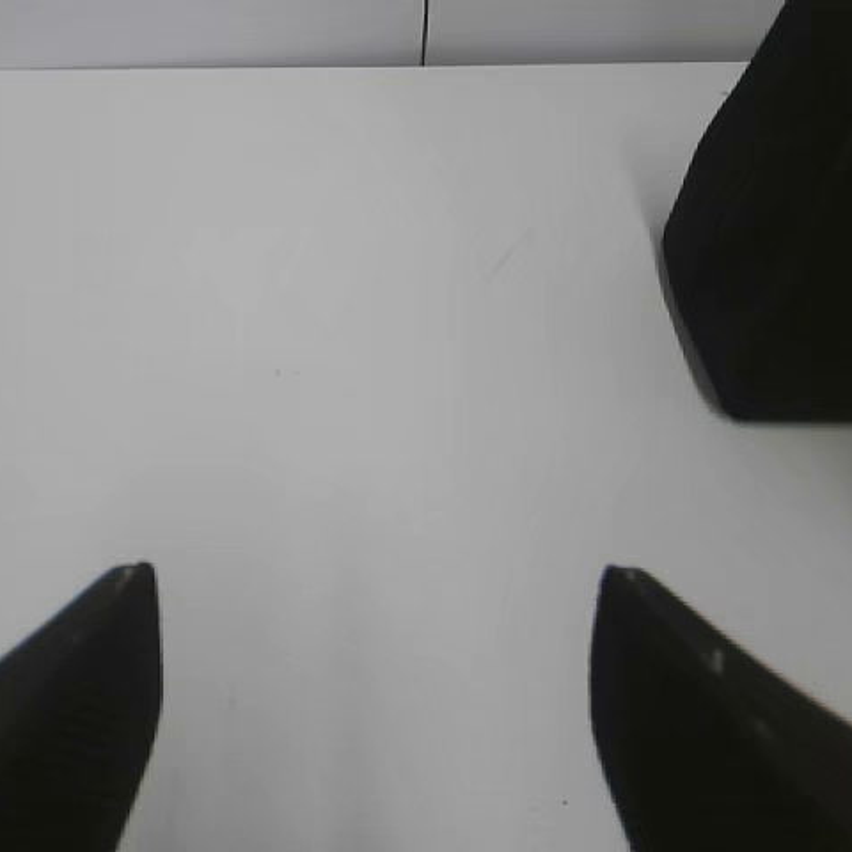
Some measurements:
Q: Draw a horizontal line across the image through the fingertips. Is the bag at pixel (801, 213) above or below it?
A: above
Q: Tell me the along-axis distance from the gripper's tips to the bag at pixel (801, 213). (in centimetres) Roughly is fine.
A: 28 centimeters
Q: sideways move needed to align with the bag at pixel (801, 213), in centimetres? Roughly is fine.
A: right by 18 centimeters
